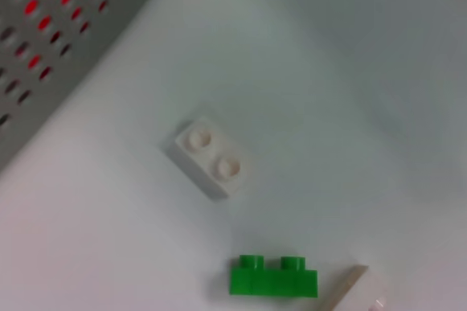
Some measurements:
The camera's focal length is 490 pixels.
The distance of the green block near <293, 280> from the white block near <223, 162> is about 5.1 cm.
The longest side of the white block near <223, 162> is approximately 3.1 cm.
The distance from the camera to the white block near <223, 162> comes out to 19.1 cm.
